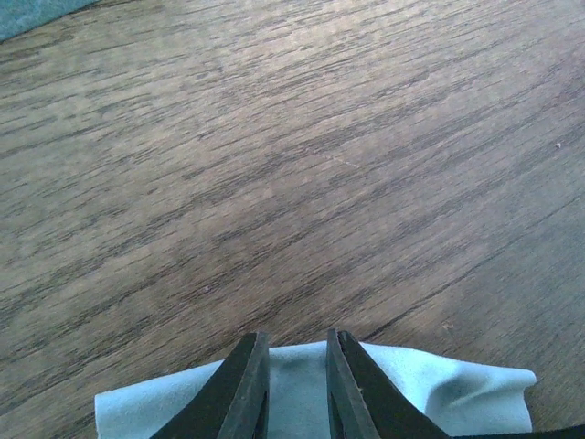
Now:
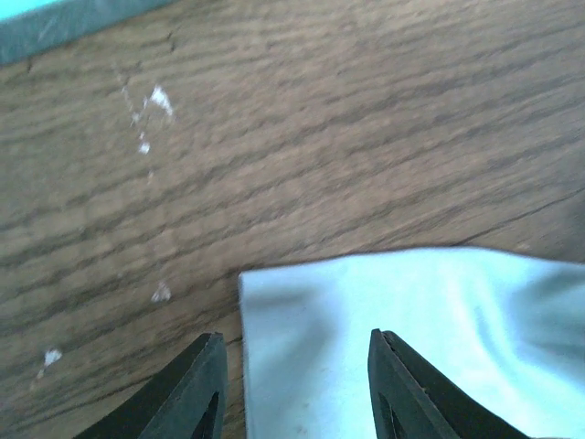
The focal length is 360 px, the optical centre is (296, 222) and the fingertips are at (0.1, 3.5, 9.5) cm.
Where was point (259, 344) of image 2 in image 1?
out of view
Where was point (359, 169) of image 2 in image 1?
[233, 262]
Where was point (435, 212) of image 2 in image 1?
[337, 302]
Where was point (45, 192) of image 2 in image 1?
out of view
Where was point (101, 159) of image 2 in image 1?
out of view
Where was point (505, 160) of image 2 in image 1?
[421, 220]
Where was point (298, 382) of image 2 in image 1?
out of view
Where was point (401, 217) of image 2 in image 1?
[293, 315]
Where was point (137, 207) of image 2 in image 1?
out of view
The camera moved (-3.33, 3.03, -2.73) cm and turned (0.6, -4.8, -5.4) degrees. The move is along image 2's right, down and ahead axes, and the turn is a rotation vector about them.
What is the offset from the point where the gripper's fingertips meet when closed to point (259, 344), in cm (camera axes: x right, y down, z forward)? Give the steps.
Match in image 1: out of view, so can't triangulate
Estimated depth ≈ 11.2 cm
Right of the camera = (x - centre x) · depth / focal length = (259 - 296) · 11.2 / 360 = -1.2 cm
Down from the camera = (y - centre y) · depth / focal length = (344 - 222) · 11.2 / 360 = 3.8 cm
From the fingertips = (right, down, depth) - fingertips = (-1.2, 3.8, 11.2) - (0.1, 3.5, 9.5) = (-1.3, 0.3, 1.7) cm
Is that point where the fingertips would close? maybe
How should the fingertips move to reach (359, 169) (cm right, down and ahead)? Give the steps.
Match in image 1: (233, 262)
Lens distortion: small
Without the rotation = (233, 262) rotated by (-0.6, 4.8, 5.4) degrees = (260, 261)
Shift in x = 260 - 359 = -99 px
Pixels from centre = 260 - 296 = -36 px
Depth = (focal length · move right - pixels from centre · move ahead) / shift = (360 · (-3.33) - (-36) · (-2.73)) / (-99) = (-1198.8 - 98.28) / (-99) = -1297.08 / (-99) = 13.1 cm
Right of the camera = (x - centre x) · depth / focal length = (359 - 296) · 13.1 / 360 = 2.3 cm
Down from the camera = (y - centre y) · depth / focal length = (169 - 222) · 13.1 / 360 = -1.9 cm
From the fingertips = (right, down, depth) - fingertips = (2.3, -1.9, 13.1) - (0.1, 3.5, 9.5) = (2.2, -5.4, 3.6) cm
Is that point where the fingertips would close? no
